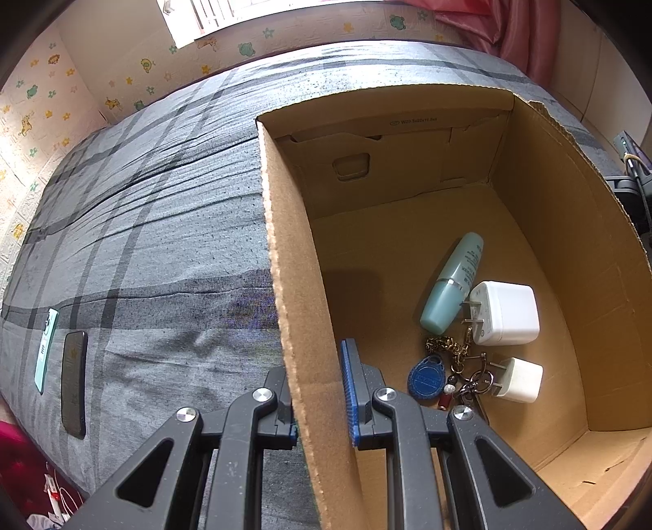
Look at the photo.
the teal bottle at pixel (450, 283) distance from viewpoint: 15.5 cm
pixel (362, 71) distance from lens: 41.1 cm
the cardboard box at pixel (293, 285) distance from viewpoint: 9.0 cm
